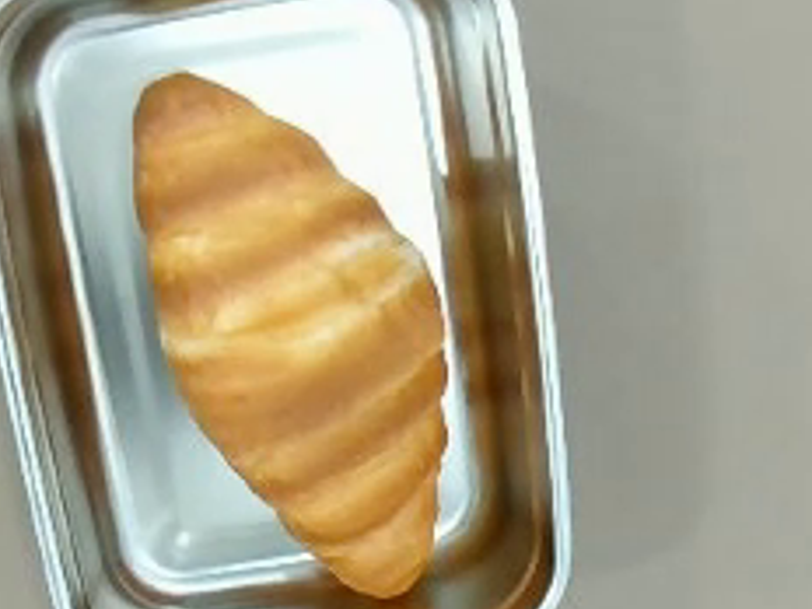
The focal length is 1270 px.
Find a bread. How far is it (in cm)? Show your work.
Position in the image: (302, 330)
Edge pixels: (133, 133), (436, 491)
Size in the image = √((436 − 133)² + (491 − 133)²) = 469 px
True size ≈ 11.9 cm
Distance = focal length × true size / size in the image = 1270 × 11.9 / 469 = 32.2 cm
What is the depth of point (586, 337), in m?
0.344
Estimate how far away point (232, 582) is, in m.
0.358
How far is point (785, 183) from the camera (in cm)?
33.2
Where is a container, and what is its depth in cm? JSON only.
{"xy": [365, 26], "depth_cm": 31.9}
